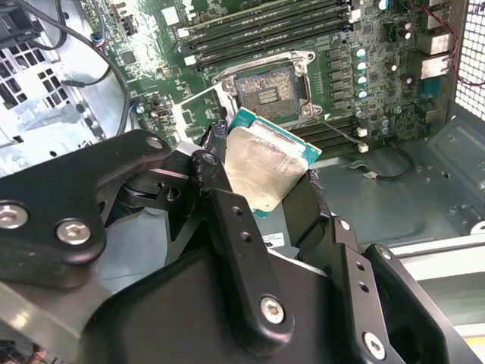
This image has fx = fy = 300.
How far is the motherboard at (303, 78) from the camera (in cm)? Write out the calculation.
True span: about 30.3 cm
Endpoints: (127, 78), (441, 78)
Apparent span = 441 - 127 = 314 px
Distance = focal length * true span / apparent span = 300 * 30.3 / 314 = 28.9 cm
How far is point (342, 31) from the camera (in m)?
0.264
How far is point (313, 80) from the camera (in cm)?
29.7
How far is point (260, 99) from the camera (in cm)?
30.8
